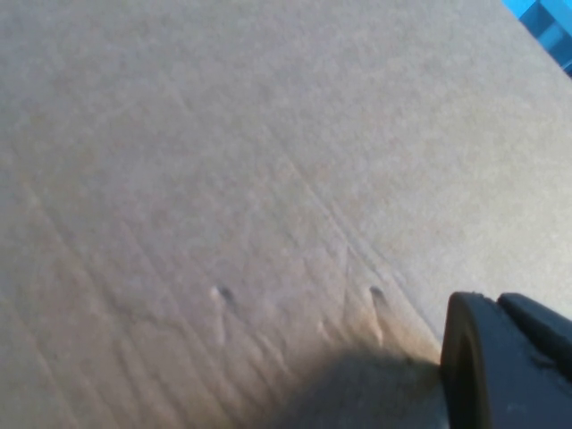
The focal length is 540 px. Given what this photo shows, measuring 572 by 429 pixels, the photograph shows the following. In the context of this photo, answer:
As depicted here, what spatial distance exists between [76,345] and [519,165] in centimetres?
14.4

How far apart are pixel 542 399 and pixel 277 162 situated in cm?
7.9

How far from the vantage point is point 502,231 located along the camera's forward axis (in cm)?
15.8

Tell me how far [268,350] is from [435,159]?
83 millimetres

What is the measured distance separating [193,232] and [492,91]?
129 mm

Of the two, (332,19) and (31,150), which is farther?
(332,19)

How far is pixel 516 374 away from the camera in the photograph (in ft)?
0.278

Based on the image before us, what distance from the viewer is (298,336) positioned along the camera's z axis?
0.113 metres

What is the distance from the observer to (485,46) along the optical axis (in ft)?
0.674

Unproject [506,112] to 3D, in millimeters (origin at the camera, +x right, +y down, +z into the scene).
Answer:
(75, -37, 189)

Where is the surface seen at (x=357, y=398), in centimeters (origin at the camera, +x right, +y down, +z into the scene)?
(1.4, 3.7, 11.2)

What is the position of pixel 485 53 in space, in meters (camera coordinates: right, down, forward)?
(0.073, -0.062, 0.203)

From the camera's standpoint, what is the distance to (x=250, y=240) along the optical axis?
120mm

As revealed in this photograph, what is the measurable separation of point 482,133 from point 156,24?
10.6 centimetres

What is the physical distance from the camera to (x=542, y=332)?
0.320 ft

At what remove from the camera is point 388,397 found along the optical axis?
115mm

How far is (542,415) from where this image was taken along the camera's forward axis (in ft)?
0.242

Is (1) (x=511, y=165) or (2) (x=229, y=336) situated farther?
(1) (x=511, y=165)

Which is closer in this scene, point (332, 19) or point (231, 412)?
point (231, 412)

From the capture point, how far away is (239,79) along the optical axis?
14.3 centimetres
